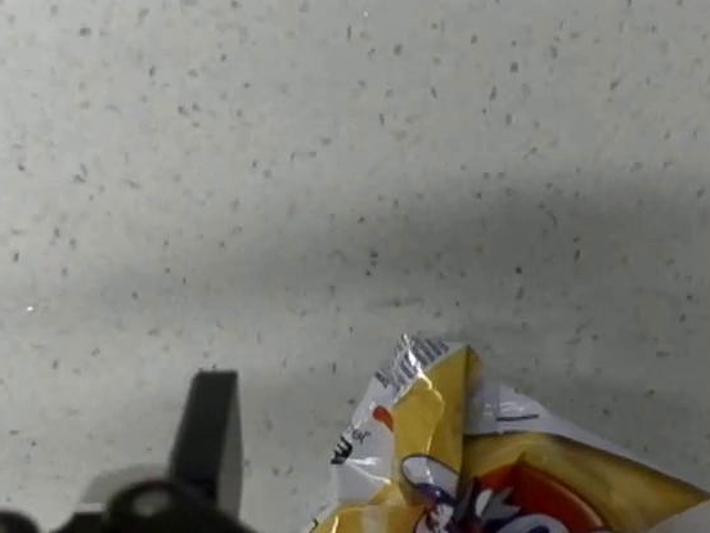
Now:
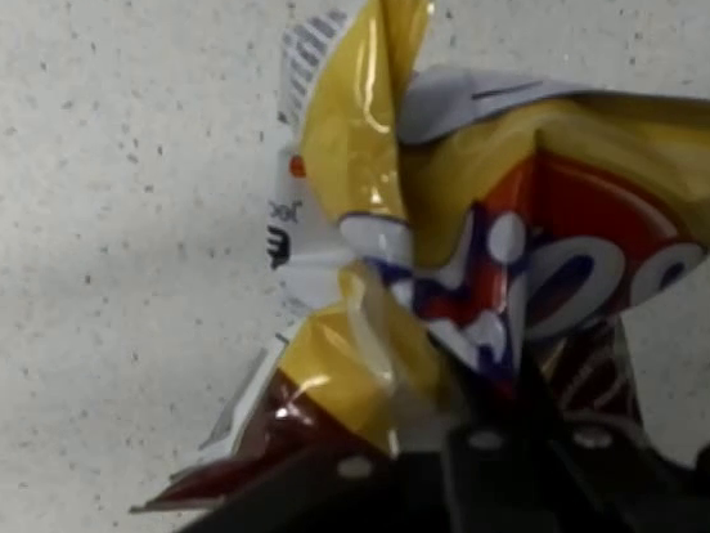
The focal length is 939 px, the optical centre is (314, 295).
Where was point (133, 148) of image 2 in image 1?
hidden
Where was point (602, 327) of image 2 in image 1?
on the gripper
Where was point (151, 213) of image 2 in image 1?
hidden
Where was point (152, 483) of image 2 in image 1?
out of view
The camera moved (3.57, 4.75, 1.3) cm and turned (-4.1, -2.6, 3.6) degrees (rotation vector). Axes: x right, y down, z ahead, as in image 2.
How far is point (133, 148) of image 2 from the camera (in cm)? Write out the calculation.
In image 1: hidden, so can't triangulate
Depth by eye ≈ 27.6 cm
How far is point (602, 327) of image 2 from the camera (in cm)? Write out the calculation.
In image 1: it moves with the camera, so can't triangulate
Depth by eye ≈ 15.6 cm
